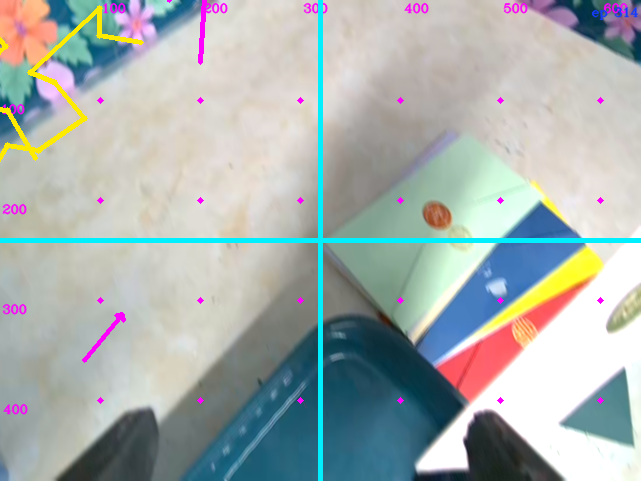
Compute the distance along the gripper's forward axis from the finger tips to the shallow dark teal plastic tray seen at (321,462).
5.0 in
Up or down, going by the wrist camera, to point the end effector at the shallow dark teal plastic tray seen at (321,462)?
down
